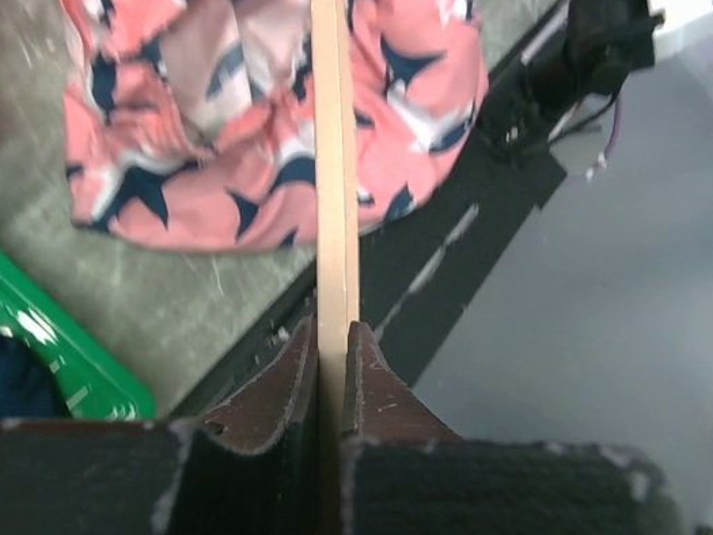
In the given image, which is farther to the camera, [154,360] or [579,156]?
[579,156]

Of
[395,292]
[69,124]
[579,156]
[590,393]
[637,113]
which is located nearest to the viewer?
[69,124]

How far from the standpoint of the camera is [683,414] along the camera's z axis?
0.575 metres

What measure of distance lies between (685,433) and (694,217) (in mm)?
266

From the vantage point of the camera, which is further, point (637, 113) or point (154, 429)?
point (637, 113)

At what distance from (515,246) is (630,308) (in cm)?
16.3

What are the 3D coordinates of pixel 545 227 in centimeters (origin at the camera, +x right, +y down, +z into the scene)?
(19.6, -4.2, 54.9)

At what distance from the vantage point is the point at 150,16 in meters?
0.305

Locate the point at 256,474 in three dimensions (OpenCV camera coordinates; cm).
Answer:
(-0.8, 1.7, 4.4)

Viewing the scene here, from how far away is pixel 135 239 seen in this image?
1.216ft

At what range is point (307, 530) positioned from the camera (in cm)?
7.4

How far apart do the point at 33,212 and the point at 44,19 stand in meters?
0.153

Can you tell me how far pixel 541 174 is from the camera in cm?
56.2

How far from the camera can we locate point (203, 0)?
0.375 metres

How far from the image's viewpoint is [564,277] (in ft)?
1.789

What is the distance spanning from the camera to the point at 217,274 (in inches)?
16.25

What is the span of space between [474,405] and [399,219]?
0.590 ft

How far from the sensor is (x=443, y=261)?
0.491 metres

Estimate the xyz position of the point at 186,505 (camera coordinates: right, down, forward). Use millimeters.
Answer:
(-11, 16, 35)

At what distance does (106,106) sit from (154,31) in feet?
0.216

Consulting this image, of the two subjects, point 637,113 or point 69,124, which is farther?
point 637,113

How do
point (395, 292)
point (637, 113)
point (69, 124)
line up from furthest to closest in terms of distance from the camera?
point (637, 113), point (395, 292), point (69, 124)

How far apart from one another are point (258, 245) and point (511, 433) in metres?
0.286
